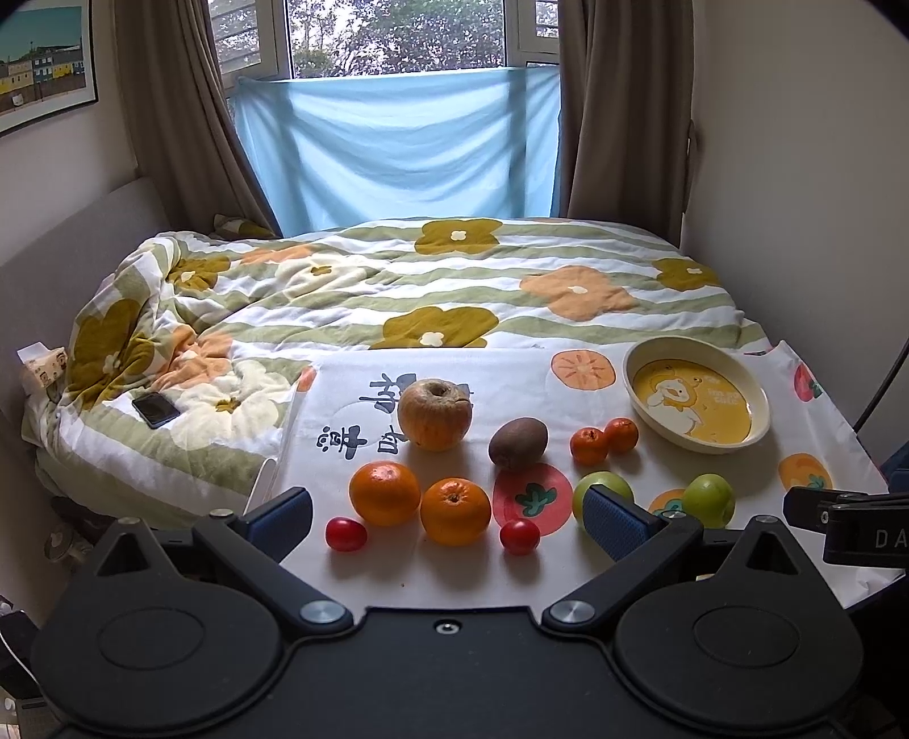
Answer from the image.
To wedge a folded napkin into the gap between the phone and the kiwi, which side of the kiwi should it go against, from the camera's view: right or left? left
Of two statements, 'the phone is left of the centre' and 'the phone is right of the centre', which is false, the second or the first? the second
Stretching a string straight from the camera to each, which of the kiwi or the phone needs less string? the kiwi
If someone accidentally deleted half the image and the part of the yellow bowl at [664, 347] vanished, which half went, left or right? right
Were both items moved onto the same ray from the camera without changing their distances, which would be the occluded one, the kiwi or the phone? the phone
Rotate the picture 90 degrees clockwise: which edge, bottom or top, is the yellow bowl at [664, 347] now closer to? bottom
